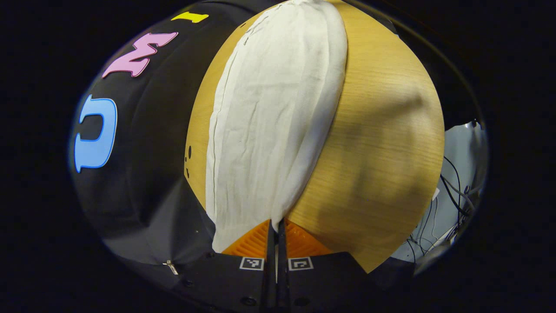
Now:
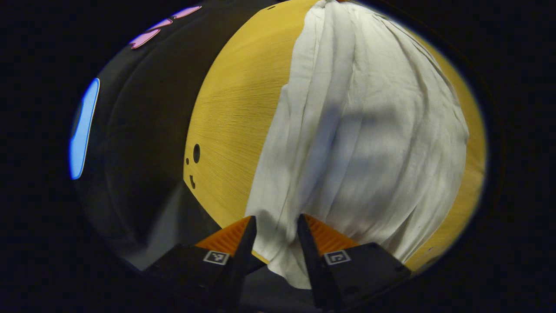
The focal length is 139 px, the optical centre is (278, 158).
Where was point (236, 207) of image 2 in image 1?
[203, 178]
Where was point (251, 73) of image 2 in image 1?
[212, 97]
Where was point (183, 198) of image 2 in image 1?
[183, 187]
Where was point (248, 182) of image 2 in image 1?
[206, 160]
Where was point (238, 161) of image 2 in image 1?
[204, 149]
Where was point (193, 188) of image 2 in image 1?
[188, 177]
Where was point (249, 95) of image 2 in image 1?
[209, 111]
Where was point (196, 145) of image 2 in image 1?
[189, 146]
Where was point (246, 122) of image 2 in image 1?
[207, 127]
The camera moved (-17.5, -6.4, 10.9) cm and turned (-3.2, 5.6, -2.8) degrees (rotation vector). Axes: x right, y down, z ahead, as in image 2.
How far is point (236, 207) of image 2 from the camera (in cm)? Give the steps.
In image 1: (203, 178)
Lens distortion: too large to triangulate
Depth by eye ~ 22.5 cm
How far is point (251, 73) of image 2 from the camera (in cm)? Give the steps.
In image 1: (212, 97)
Lens distortion: too large to triangulate
Depth by eye ~ 20.9 cm
